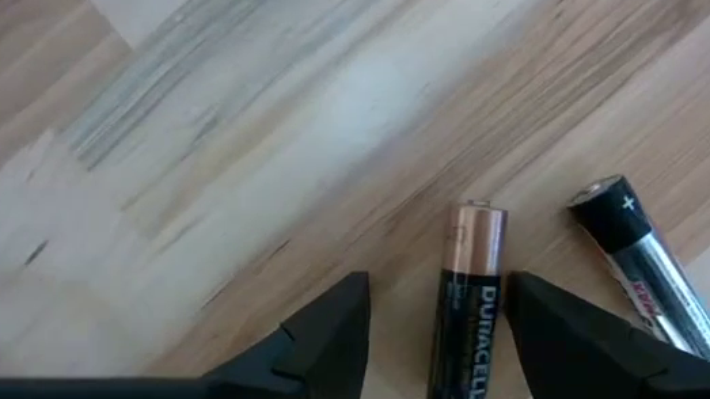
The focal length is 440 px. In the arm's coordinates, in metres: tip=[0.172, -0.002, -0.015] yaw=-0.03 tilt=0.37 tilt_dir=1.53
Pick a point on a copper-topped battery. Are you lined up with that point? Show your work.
Copper-topped battery: at (470, 312)
Going straight down, the gripper lands at: (437, 296)
Error right in the picture ≈ 0.006 m
Error up in the picture ≈ -0.002 m
Picture right, in the arm's axes = (cos(yaw), sin(yaw)) = (cos(-0.03), sin(-0.03)) = (1.000, -0.030)
Picture up, in the arm's axes = (-sin(yaw), cos(yaw)) = (0.030, 1.000)
Move = error right * picture right + error up * picture up = 0.006 * (1.000, -0.030) + (-0.002) * (0.030, 1.000) = (0.006, -0.002) m
Goal = tip + move = (0.172, -0.002) + (0.006, -0.002) = (0.178, -0.004) m
Length of the move = sqrt(0.006^2 + (-0.002)^2) = 0.006 m
Lined up (within 0.02 m)? 0.006 < 0.02, so yes
